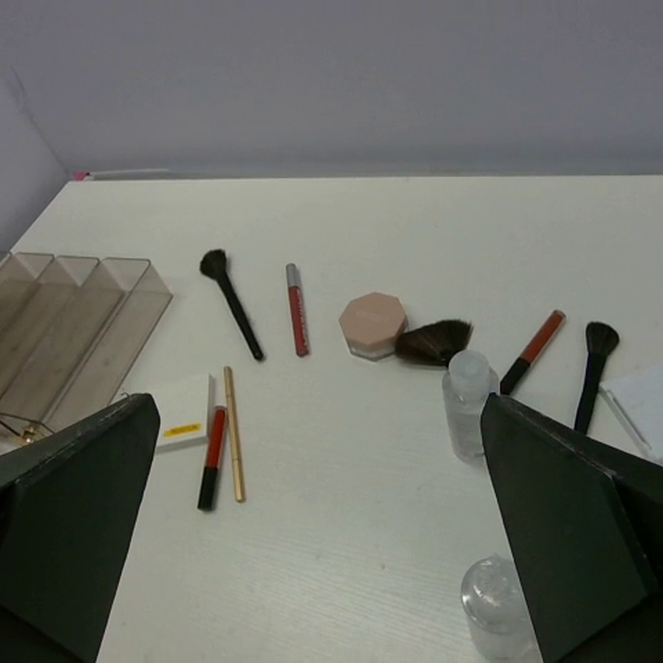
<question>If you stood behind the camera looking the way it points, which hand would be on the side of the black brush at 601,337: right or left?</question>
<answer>right</answer>
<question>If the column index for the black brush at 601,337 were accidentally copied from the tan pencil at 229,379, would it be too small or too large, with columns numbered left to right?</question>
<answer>too small</answer>
